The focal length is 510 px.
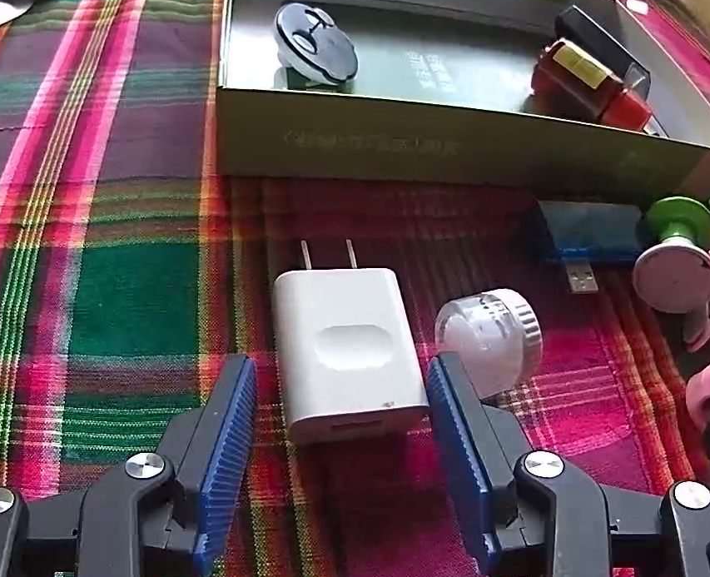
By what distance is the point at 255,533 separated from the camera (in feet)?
0.36

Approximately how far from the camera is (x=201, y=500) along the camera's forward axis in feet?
0.24

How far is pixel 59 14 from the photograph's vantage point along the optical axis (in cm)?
20.2

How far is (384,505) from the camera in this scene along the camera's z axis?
12.0cm

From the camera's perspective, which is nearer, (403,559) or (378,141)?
(403,559)

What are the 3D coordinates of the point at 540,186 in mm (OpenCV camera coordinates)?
(73, -39, 189)

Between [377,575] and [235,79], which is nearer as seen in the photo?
[377,575]

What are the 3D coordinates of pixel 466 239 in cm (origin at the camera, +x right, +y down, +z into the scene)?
(3.8, -1.6, 17.1)

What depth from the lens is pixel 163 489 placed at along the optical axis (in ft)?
0.25

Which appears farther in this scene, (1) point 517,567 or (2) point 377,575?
(2) point 377,575

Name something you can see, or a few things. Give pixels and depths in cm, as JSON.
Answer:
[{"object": "white charger", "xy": [342, 352], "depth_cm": 11.8}]

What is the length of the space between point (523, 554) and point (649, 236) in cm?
14.7

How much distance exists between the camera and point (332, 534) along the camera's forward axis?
0.11m

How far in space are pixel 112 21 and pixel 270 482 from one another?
219 mm

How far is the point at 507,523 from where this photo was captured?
73 mm

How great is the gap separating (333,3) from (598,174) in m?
0.16

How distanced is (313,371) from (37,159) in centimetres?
12.8

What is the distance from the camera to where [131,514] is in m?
0.07
